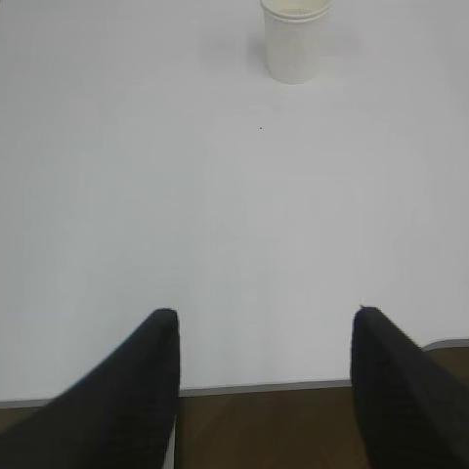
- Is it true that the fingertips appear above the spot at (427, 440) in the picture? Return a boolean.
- True.
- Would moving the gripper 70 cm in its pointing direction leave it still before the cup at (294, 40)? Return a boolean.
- False
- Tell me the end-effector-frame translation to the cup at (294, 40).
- It's 33 mm to the right, 66 mm up and 424 mm forward in the gripper's frame.
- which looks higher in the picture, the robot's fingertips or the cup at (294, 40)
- The cup at (294, 40) is higher in the picture.
